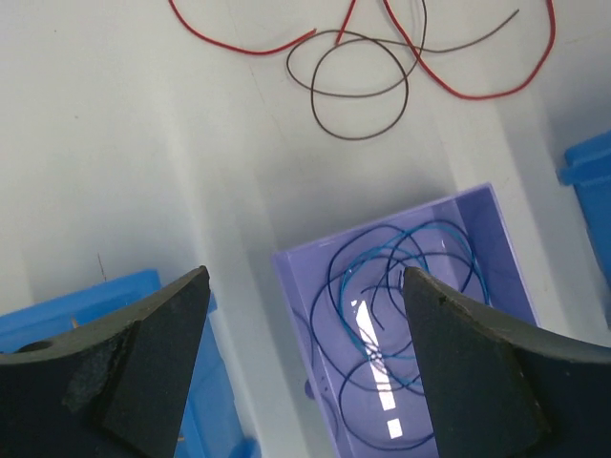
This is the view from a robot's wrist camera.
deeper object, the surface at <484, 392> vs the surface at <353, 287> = the surface at <353, 287>
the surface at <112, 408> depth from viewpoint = 0.077 metres
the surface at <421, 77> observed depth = 0.342 metres
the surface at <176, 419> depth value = 0.112 metres
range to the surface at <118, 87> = 0.351 metres
